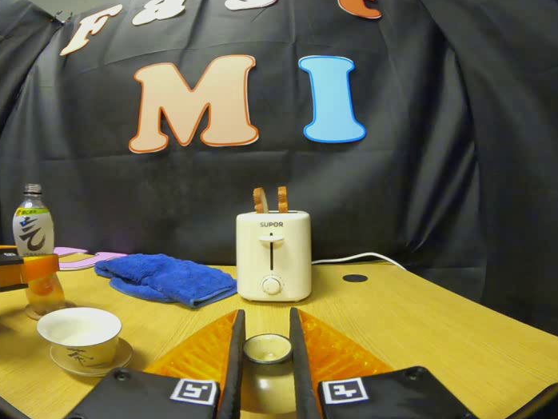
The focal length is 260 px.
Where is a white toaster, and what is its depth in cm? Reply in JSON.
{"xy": [274, 233], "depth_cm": 42.0}
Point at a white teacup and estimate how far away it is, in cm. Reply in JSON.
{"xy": [79, 329], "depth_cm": 17.6}
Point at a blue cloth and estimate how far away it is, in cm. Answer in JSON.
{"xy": [157, 277], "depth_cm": 47.2}
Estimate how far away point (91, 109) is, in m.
0.690
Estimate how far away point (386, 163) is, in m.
0.633
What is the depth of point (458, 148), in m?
0.558
